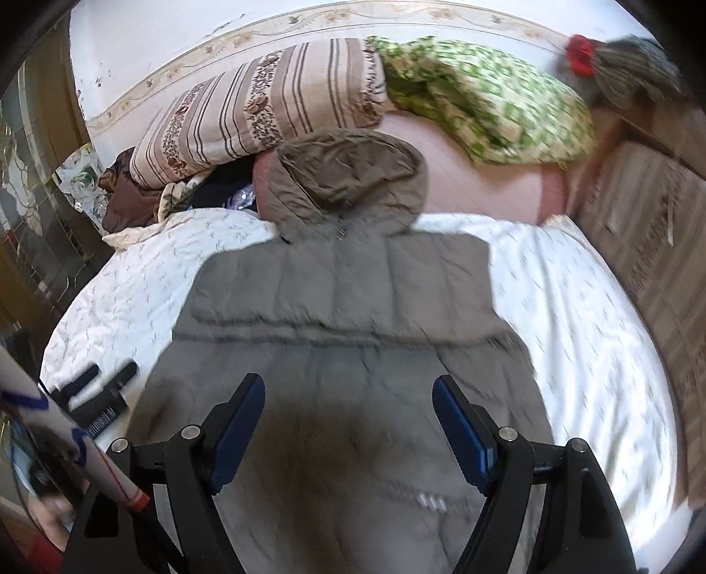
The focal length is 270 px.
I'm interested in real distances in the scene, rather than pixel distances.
- measured distance the spot at pixel (469, 496) to the spot at pixel (350, 384): 174 millimeters
- the spot at pixel (437, 392) distance to camera: 102 millimeters
- farther target (the spot at pixel (469, 496), the spot at pixel (483, 197)): the spot at pixel (483, 197)
- the spot at pixel (529, 234) distance from viewpoint: 487 millimeters
